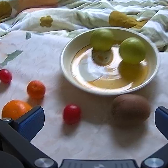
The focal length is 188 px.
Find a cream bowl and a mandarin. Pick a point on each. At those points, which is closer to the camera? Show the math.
Cream bowl: at (66, 66), depth ≈ 35.5 cm
Mandarin: at (36, 89), depth ≈ 31.2 cm
Comparison: 31.2 < 35.5
Closer to the camera: mandarin
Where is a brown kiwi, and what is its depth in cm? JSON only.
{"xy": [130, 107], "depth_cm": 26.8}
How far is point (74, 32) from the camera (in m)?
0.787
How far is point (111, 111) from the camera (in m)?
0.282
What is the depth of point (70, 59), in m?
0.384
